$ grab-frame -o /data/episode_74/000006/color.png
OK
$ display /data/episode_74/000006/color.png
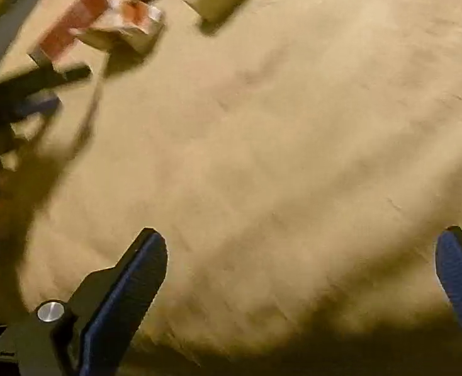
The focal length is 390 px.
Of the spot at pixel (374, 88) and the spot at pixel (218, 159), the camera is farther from the spot at pixel (218, 159).
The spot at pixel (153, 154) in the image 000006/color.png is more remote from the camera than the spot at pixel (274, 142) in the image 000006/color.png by 5.4 cm.
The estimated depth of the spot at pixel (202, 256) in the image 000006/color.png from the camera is 18.5 cm.
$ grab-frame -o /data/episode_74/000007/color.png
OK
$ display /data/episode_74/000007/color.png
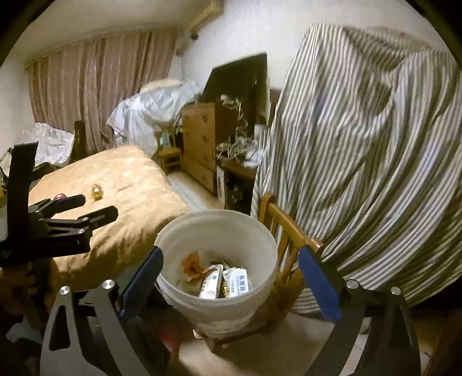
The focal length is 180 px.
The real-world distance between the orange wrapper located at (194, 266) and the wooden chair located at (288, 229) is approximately 27.3 cm.
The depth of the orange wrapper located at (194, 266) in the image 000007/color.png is 45.3 cm.
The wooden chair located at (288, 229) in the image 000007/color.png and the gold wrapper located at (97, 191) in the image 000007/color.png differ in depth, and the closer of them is the wooden chair.
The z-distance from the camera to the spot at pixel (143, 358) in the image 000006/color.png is 20.9 cm.
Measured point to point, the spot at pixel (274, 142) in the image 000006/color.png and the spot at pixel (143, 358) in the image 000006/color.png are 14.6 cm apart.
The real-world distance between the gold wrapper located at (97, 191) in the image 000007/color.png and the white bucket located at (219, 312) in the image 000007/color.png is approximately 63.2 cm.
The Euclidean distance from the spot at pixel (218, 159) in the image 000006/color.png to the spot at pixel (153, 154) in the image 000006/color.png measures 5.6 cm.
